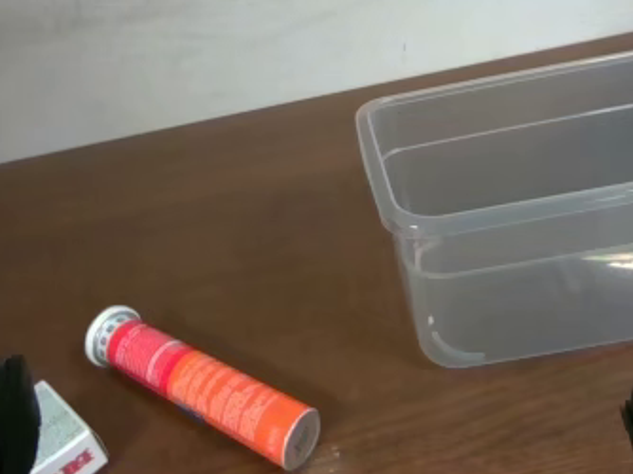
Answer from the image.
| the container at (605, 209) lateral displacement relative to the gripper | right 4.3 inches |
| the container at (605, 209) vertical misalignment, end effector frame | down 2.1 inches |
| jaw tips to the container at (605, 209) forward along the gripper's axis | 5.8 inches |
